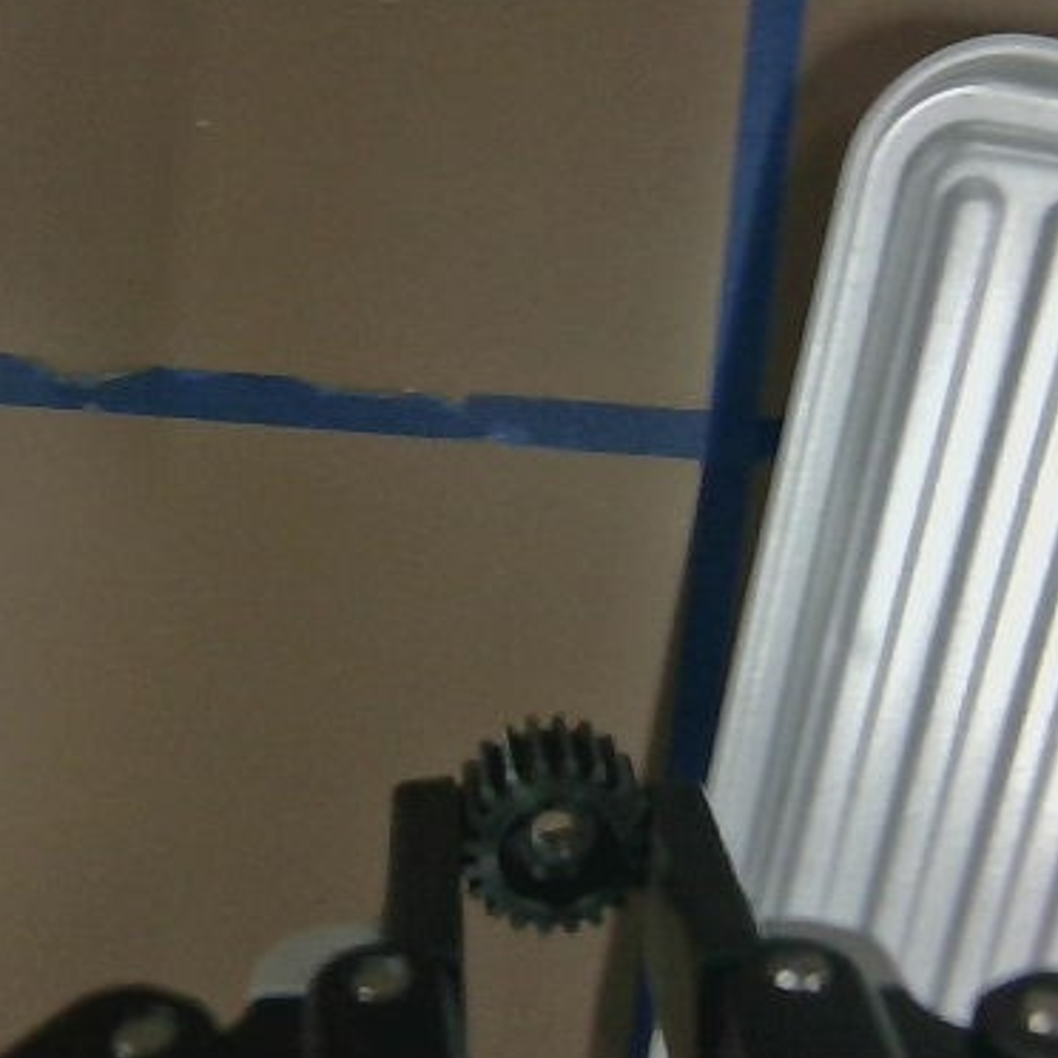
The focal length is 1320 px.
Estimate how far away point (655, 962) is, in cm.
11.6
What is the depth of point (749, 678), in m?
0.263
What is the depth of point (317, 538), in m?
0.260
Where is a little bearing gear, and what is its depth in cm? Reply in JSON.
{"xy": [556, 806], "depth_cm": 14.4}
